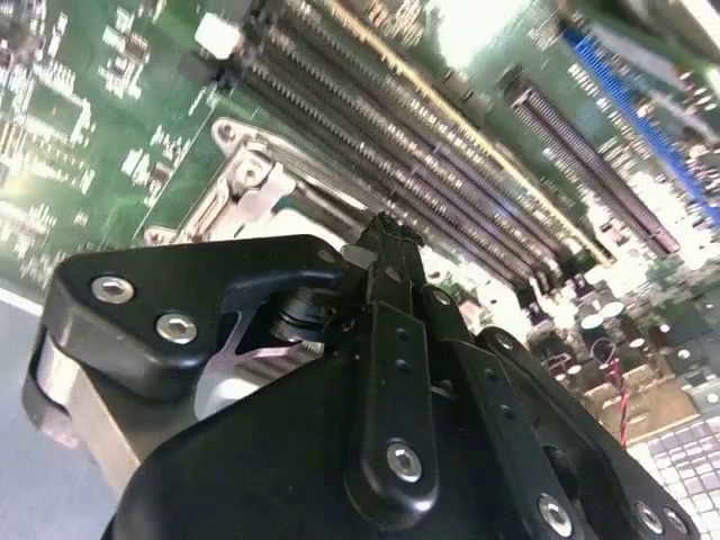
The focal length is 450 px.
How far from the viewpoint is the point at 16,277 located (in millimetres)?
187

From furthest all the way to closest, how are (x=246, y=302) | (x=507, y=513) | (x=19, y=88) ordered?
(x=19, y=88), (x=246, y=302), (x=507, y=513)

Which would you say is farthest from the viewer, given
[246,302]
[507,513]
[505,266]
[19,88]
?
[505,266]

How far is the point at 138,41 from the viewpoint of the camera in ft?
0.410

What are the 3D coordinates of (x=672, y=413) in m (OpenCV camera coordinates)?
(0.136, 0.063, 0.191)

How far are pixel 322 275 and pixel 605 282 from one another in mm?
135

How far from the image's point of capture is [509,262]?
17.5cm

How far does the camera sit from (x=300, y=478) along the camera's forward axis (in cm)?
6.1

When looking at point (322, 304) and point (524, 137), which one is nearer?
point (322, 304)

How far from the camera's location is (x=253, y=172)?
0.146m

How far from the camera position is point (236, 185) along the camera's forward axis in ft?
0.492

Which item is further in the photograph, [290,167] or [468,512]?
[290,167]

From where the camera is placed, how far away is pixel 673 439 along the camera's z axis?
18.7cm

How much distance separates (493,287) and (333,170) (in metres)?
0.084

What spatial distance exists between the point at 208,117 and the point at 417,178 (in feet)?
0.230

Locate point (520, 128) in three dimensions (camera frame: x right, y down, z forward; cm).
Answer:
(5.1, -4.4, 14.0)

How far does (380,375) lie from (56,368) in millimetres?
53

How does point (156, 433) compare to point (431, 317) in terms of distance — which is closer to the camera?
point (156, 433)

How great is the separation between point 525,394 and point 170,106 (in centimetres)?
13.0

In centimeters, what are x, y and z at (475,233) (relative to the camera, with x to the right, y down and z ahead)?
(4.4, -1.3, 16.6)

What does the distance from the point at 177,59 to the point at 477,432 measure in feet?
0.413

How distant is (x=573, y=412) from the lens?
98mm

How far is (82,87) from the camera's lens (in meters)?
0.134
